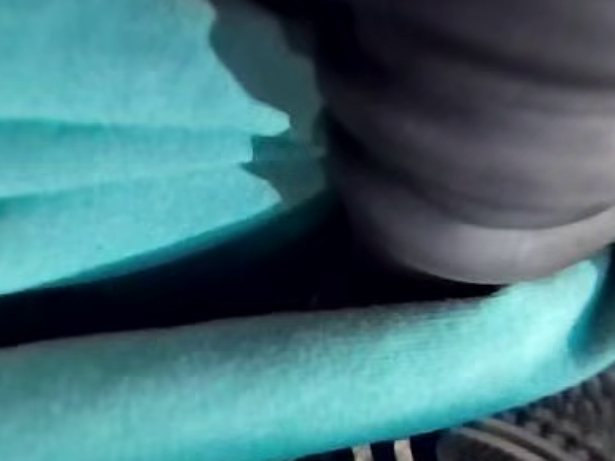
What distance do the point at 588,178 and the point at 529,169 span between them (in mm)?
11

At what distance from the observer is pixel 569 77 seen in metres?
0.072

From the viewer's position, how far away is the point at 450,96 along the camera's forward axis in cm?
7.9

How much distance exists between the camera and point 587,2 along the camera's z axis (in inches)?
2.51

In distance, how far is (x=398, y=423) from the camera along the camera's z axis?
0.078 metres

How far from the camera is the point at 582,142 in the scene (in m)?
0.081

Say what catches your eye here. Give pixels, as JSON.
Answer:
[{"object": "cloth", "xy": [26, 105]}]

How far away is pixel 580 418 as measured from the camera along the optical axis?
116 millimetres

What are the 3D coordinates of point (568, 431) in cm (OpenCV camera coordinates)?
(6.4, 4.9, 11.5)

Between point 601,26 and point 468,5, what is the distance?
0.017 metres

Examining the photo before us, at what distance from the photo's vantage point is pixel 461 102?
7.9 cm

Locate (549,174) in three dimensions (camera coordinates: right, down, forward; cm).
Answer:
(4.1, -1.0, 8.3)

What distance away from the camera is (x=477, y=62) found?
2.94 inches
